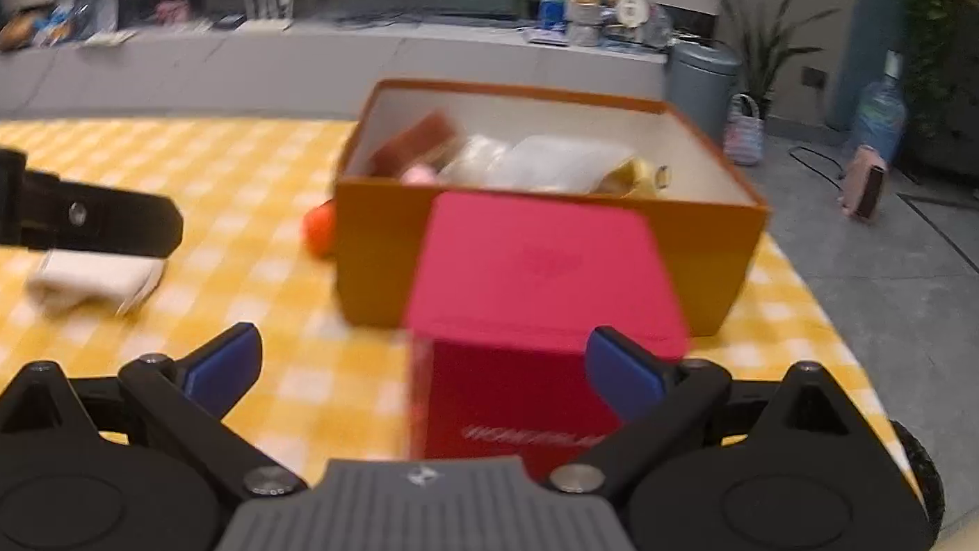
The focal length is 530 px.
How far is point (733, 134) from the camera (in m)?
1.633
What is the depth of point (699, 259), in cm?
31.7
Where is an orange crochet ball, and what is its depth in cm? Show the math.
Location: (316, 234)
Opposite edges: (318, 206), (318, 257)
Apparent size = 257 - 206 = 51 px
Actual size ≈ 4.2 cm
Distance from the camera = focal length × actual size / apparent size = 530 × 4.2 / 51 = 43.6 cm
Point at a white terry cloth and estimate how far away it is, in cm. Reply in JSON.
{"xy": [69, 278], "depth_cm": 32.0}
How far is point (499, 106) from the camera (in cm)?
48.8
